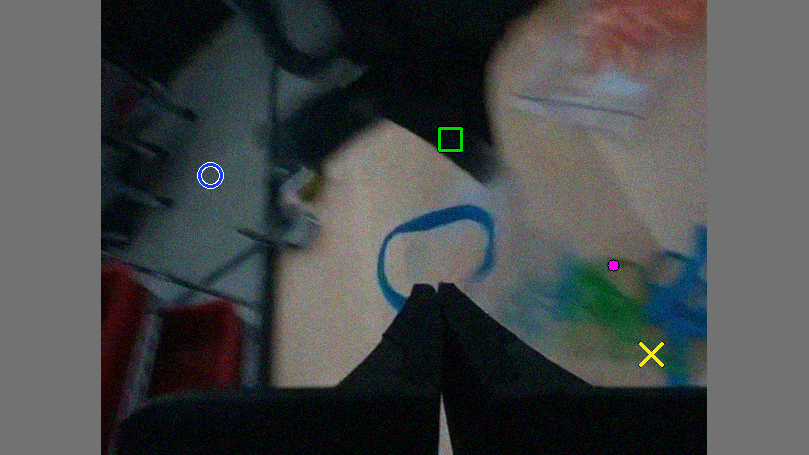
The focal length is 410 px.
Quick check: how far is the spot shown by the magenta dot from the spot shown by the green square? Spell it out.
Twenty-one centimetres
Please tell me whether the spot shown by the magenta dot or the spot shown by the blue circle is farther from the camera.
The spot shown by the blue circle
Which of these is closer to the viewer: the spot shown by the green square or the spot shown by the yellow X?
The spot shown by the green square
